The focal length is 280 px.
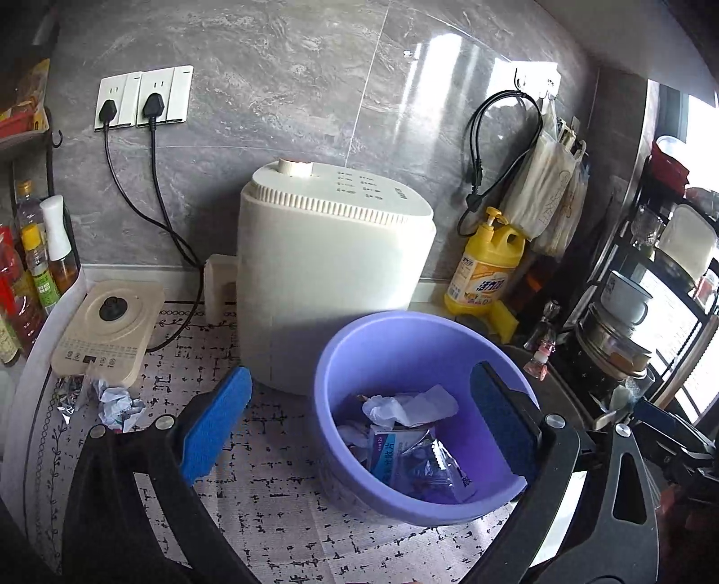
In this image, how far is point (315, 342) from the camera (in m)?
0.27

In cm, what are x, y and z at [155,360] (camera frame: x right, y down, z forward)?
(-28.9, 10.3, 30.5)

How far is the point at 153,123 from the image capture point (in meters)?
0.26

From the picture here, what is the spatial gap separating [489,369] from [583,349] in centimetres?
56.0

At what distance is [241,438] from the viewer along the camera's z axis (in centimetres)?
26.5

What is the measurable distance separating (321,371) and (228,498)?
0.633ft

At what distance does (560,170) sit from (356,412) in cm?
56.7

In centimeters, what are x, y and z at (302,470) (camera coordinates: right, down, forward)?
(-6.2, 20.1, 25.2)

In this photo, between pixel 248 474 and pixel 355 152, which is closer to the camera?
pixel 248 474

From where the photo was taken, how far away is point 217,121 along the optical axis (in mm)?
305

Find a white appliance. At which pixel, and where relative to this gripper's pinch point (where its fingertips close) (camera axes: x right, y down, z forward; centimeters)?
(333,279), offset (-2.2, -4.3, 10.6)

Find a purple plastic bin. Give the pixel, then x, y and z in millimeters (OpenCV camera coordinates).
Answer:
(355,355), at (-3, 60, 243)

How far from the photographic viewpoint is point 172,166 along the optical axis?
0.32 metres

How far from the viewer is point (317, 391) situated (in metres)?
0.17

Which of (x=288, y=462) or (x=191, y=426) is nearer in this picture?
(x=191, y=426)

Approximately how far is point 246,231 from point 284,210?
51 millimetres

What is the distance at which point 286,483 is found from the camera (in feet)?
0.77

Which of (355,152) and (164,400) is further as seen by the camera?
(355,152)

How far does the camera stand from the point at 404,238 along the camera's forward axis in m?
0.23
